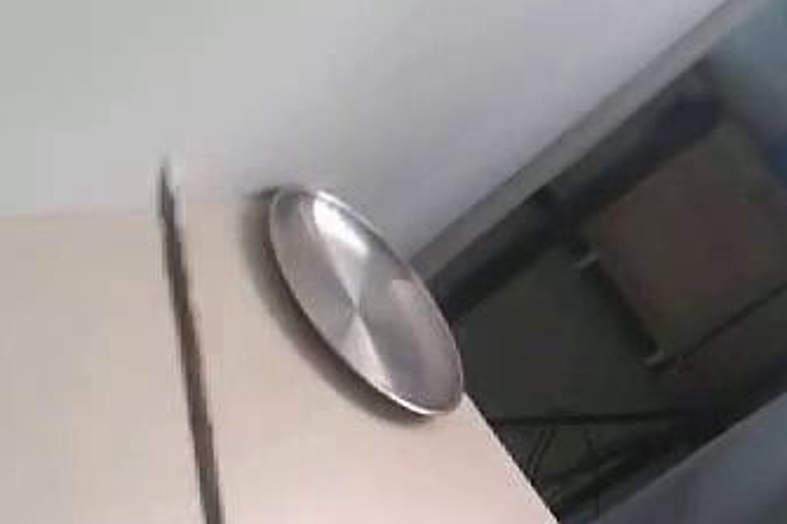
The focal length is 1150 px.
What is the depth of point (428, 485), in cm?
78.5
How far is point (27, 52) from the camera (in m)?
0.462
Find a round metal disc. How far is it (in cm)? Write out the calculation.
Pixel: (367, 301)
Opposite edges: (271, 201), (459, 401)
Apparent span = sqrt((459 - 271)^2 + (401 - 201)^2) = 274 px
True span: about 20.5 cm
Distance = focal length * true span / apparent span = 1150 * 20.5 / 274 = 86.0 cm
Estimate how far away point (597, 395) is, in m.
3.828
